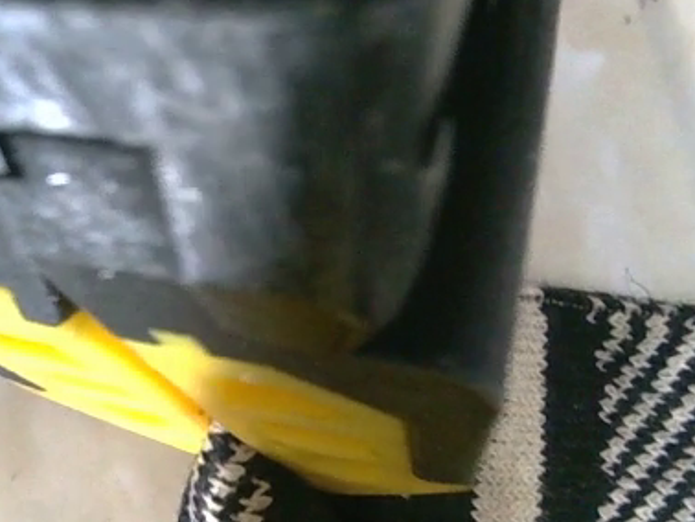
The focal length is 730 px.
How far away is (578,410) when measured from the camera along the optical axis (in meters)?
0.12

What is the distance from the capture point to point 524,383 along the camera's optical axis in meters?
0.12

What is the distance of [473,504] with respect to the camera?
11.4 cm

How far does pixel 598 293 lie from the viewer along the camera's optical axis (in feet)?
0.42

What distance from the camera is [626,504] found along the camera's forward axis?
118 mm

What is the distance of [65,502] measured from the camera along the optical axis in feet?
0.35

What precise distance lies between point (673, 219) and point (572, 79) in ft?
0.10

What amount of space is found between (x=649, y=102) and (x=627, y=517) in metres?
0.07

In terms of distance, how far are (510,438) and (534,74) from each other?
7.2 cm

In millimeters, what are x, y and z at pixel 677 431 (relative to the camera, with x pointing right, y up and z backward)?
(54, -28, -123)

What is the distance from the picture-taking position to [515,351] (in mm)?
122

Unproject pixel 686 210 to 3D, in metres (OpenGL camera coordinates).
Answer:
(0.060, 0.009, -0.135)

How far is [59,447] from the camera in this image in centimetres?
10.8

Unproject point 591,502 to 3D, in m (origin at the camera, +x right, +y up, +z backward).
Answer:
(0.039, -0.039, -0.117)

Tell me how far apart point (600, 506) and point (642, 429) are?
0.01m

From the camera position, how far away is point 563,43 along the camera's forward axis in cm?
14.1

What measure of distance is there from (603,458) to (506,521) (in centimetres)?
1.9
